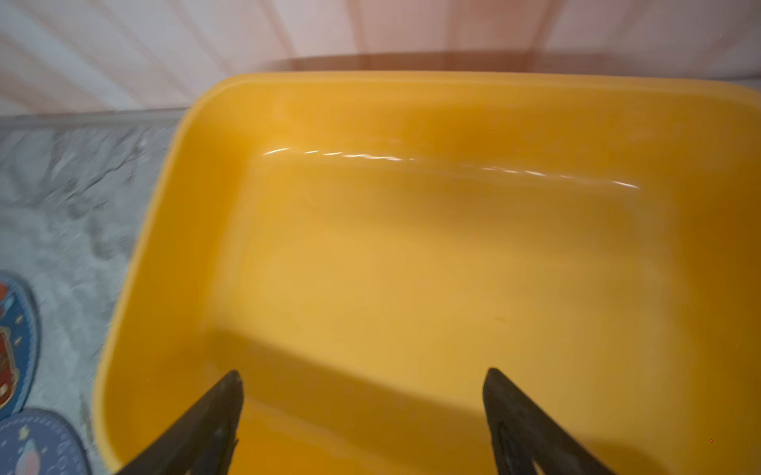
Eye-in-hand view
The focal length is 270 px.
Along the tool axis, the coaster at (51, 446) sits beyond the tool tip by 0.076 m.
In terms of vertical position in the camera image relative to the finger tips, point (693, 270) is further up.
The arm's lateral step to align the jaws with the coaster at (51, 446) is 0.301 m left.
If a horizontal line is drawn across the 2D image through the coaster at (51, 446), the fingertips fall above it.
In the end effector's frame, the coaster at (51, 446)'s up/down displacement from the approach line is 0.193 m down.
